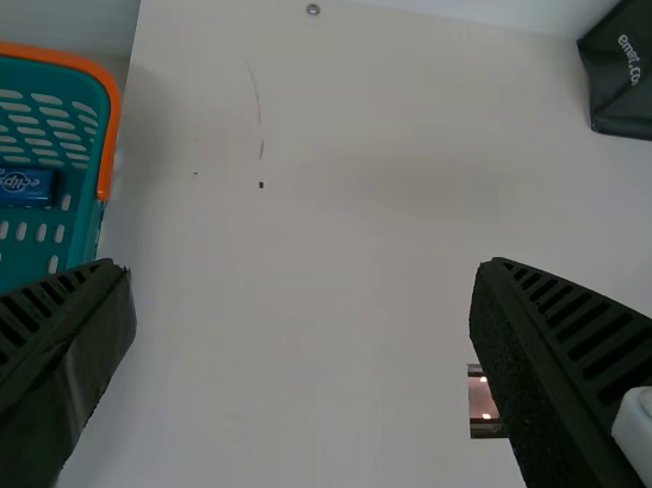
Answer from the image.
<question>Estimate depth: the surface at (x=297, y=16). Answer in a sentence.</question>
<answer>Relative to the camera, the surface at (x=297, y=16) sits at a depth of 0.476 metres.</answer>
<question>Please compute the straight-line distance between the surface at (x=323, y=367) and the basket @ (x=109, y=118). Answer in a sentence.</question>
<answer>In the real scene, the surface at (x=323, y=367) and the basket @ (x=109, y=118) are separated by 0.254 metres, point to point.</answer>
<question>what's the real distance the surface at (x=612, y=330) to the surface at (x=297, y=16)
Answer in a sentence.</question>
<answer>Between the surface at (x=612, y=330) and the surface at (x=297, y=16), the distance is 0.476 metres.</answer>
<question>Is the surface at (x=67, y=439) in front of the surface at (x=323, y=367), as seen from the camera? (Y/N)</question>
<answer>Y.</answer>
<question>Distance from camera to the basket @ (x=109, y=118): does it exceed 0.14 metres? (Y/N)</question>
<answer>Y.</answer>
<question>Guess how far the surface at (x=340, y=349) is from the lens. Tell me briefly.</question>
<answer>The surface at (x=340, y=349) is at a depth of 0.389 metres.</answer>
